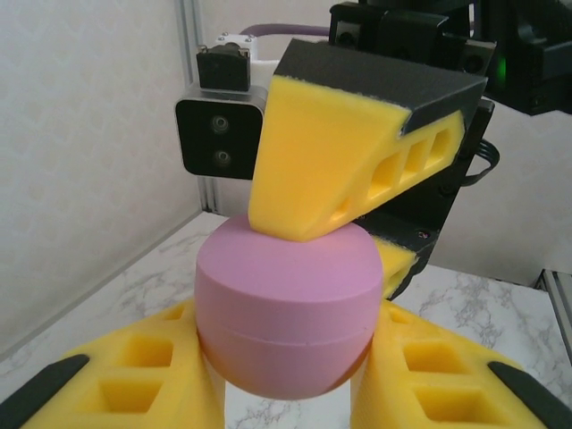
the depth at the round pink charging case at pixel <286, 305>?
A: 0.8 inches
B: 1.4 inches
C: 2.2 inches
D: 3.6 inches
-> C
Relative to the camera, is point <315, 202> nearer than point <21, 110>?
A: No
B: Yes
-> B
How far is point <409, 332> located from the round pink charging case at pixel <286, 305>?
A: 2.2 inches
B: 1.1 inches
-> B
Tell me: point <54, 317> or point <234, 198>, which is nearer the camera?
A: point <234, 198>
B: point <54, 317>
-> B
